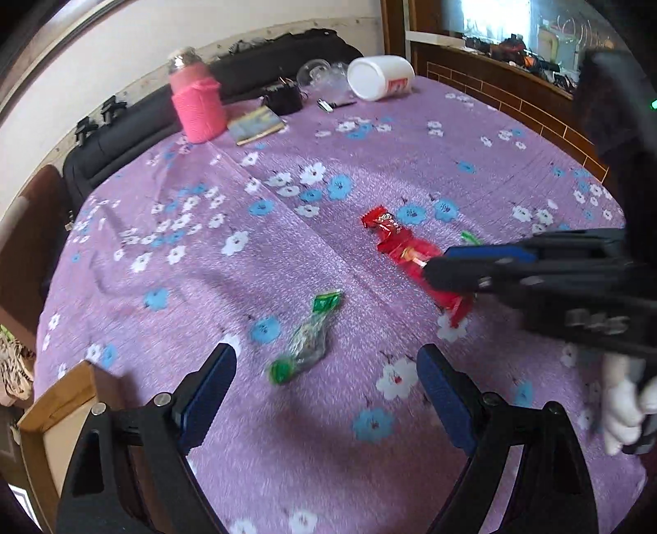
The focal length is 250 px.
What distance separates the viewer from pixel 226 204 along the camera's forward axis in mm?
239

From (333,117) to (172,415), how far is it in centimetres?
40.7

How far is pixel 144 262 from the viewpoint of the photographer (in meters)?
0.21

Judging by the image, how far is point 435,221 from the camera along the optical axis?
0.19 metres

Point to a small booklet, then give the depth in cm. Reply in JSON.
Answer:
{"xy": [257, 123], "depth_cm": 34.5}

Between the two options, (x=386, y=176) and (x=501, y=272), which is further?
(x=386, y=176)

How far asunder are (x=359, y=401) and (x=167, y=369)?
5.44 inches

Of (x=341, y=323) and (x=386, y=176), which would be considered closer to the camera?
(x=341, y=323)

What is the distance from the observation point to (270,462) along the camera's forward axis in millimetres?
115

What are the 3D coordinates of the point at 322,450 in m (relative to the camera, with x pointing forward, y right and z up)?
(0.118, -0.003, -0.099)

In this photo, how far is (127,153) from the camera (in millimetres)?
873

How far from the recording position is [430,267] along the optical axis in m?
0.13

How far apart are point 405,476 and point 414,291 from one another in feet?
0.40

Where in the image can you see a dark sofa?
(123, 127)

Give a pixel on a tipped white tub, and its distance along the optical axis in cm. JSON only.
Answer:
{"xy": [380, 76], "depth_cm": 31.3}

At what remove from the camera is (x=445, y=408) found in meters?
0.08

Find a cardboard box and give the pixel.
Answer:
[62,411]

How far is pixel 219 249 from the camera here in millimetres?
204

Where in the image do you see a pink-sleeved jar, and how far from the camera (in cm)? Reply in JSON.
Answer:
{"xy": [197, 99], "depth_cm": 29.4}

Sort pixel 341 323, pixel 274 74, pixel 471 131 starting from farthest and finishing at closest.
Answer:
pixel 274 74, pixel 471 131, pixel 341 323

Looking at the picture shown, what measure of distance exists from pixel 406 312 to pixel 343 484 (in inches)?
4.51

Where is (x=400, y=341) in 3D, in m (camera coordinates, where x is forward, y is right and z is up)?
(0.149, 0.046, -0.041)
